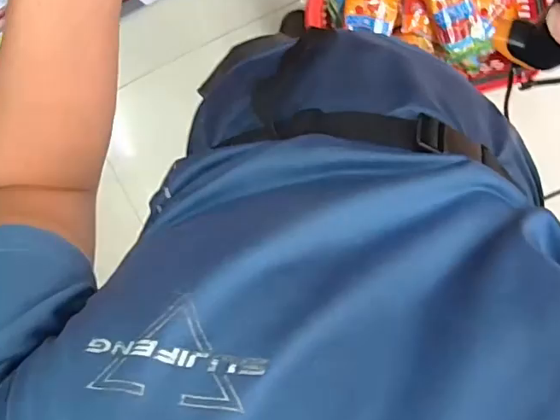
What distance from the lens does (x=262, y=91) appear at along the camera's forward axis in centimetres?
38.5

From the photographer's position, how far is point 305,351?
207 millimetres

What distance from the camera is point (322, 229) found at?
0.259m

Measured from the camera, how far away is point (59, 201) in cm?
32.9

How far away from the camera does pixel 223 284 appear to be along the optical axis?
223mm

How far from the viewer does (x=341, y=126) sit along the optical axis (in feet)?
1.104

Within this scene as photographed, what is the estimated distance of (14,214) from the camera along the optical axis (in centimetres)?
29.9

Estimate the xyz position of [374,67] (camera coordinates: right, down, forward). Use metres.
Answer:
(0.071, -0.106, 0.381)

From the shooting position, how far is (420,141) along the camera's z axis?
32.1cm

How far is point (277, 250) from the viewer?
0.799 ft
